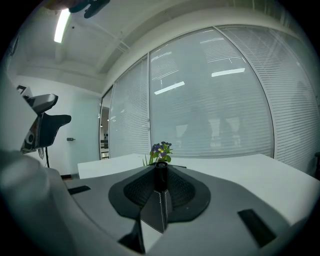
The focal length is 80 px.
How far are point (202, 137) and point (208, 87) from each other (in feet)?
1.338

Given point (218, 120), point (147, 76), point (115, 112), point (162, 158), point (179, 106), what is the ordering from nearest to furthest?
point (162, 158)
point (218, 120)
point (179, 106)
point (147, 76)
point (115, 112)

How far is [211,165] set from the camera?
14.13 inches

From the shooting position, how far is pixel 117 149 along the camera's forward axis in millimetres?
1129

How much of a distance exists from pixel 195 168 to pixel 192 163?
0.080m

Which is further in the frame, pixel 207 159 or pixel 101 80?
pixel 101 80

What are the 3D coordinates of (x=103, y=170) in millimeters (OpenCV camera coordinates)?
(-320, 236, 336)

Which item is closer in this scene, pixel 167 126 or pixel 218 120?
pixel 218 120

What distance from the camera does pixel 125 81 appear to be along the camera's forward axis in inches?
46.93

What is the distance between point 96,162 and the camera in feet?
1.538

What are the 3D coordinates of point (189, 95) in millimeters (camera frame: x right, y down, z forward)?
(246, -283, 585)

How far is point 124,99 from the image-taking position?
1117mm

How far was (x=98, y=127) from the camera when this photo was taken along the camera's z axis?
1.849m

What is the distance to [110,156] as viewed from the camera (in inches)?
50.83

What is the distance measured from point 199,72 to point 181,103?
338mm

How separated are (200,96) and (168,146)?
0.474 meters

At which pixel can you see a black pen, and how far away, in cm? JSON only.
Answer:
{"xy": [160, 176], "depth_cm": 9.7}

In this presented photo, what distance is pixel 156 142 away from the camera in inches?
28.84
